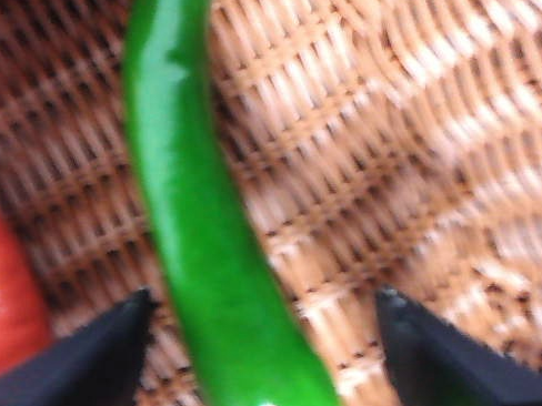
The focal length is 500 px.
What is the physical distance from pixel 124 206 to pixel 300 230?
5.0 cm

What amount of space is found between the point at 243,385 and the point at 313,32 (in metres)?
0.096

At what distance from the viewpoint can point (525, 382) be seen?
8.4 cm

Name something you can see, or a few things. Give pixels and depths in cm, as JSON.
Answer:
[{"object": "pepper", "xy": [200, 235], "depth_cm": 11.4}]

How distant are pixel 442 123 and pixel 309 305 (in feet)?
0.204

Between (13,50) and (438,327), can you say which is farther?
(13,50)

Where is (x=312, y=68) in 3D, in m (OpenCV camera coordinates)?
(0.012, -0.038, 0.143)

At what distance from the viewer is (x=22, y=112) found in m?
0.135

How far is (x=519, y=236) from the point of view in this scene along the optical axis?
5.33 inches

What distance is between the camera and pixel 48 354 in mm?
94

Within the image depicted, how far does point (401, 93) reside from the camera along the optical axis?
0.140m

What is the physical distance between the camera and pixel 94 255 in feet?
0.454

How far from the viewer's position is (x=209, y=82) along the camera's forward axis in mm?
127

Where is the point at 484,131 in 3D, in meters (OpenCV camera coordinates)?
(0.053, -0.018, 0.127)

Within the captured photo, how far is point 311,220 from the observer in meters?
0.145

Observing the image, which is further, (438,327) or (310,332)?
(310,332)
